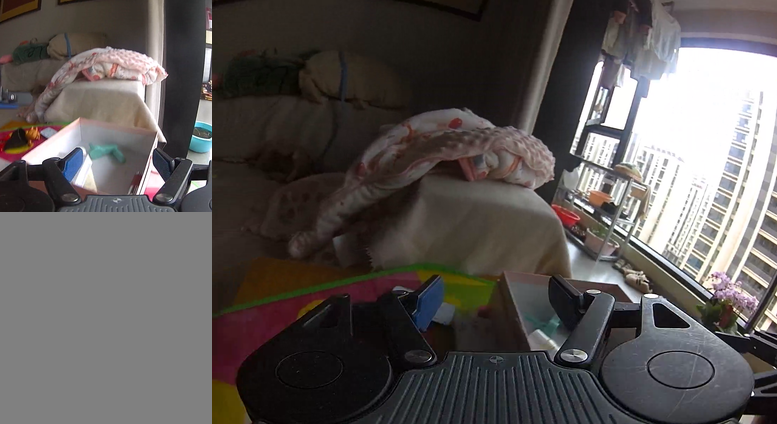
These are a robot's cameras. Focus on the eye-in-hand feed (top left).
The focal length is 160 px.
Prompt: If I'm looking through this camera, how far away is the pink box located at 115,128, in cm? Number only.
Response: 36.1

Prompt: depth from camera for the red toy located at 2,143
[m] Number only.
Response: 0.371

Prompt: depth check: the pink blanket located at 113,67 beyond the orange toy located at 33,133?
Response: Yep

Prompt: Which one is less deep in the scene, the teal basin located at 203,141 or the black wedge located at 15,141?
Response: black wedge

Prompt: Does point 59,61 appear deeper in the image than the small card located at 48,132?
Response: Yep

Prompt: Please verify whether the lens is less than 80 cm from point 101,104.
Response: Yep

